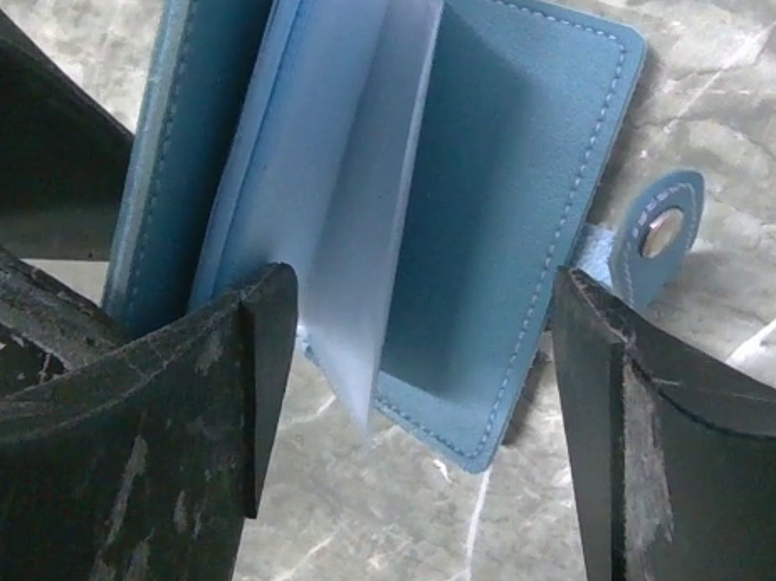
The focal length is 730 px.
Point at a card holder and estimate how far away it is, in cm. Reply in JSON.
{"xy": [304, 14], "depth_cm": 12.6}
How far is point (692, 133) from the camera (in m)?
0.144
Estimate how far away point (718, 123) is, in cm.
14.2
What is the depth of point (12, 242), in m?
0.145
